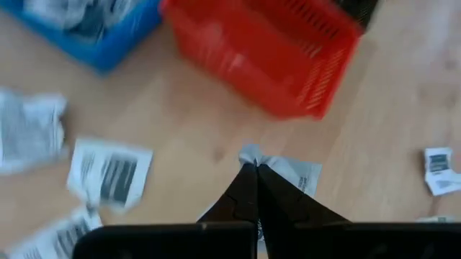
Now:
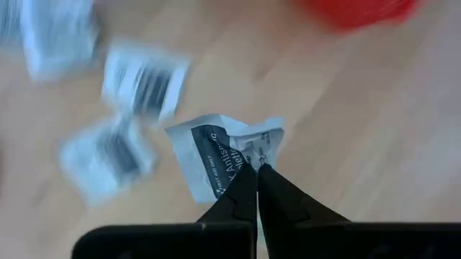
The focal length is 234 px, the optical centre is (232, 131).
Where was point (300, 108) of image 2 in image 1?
hidden
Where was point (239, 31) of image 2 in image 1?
[198, 121]
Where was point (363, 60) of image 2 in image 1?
[300, 139]
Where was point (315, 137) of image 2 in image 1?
hidden
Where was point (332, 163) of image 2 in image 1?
hidden
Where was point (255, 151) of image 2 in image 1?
hidden
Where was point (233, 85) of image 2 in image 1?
[195, 167]
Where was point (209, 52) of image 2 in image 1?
[172, 141]
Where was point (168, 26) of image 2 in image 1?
[135, 120]
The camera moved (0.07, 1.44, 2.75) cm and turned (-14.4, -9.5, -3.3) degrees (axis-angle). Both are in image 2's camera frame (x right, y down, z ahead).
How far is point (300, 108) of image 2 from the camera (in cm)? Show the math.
In image 1: hidden, so can't triangulate
Depth: about 18.7 cm
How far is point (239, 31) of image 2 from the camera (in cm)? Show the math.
In image 1: (198, 121)
Lens distortion: small
Corrected for the turn = (198, 121) rotated by (14.4, 9.5, 3.3) degrees = (239, 60)
Shift in y = 60 - 31 = 29 px
Pixels from centre = 60 - 131 = -71 px
Depth = (focal length * move down - pixels from centre * move ahead) / shift = (234 * 1.44 - (-71) * 2.75) / 29 = (336.96 - (-195.25)) / 29 = 532.21 / 29 = 18.4 cm
